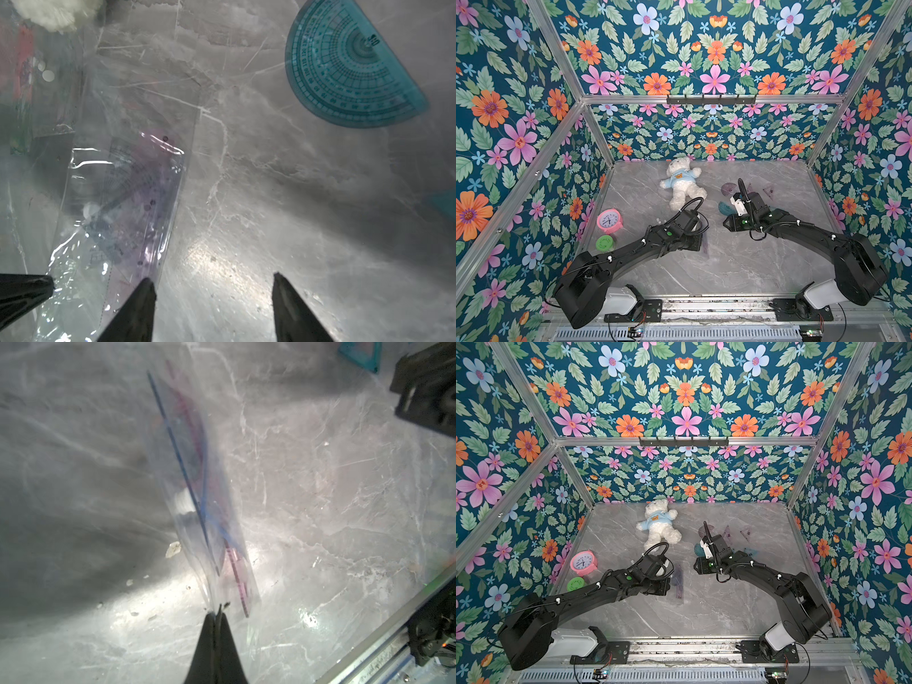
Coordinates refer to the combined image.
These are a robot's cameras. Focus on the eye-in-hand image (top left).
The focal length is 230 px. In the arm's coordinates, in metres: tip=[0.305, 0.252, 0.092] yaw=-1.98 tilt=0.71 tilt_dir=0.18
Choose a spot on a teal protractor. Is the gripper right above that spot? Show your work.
Teal protractor: pixel (355, 62)
Going straight down, the gripper lands at: (257, 245)
Error right in the image ≈ 0.067 m
Error up in the image ≈ 0.114 m
Image right, in the arm's axes = (cos(yaw), sin(yaw)) = (cos(-1.98), sin(-1.98)) = (-0.398, -0.917)
Image up, in the arm's axes = (-sin(yaw), cos(yaw)) = (0.917, -0.398)
Move = error right × image right + error up × image up = 0.067 × (-0.398, -0.917) + 0.114 × (0.917, -0.398) = (0.078, -0.107) m
Target = tip + move = (0.305, 0.252) + (0.078, -0.107) = (0.383, 0.145) m
Distance to move = √(0.078² + (-0.107)²) = 0.132 m
Lined up (within 0.02 m)? 0.132 ≥ 0.02, so no
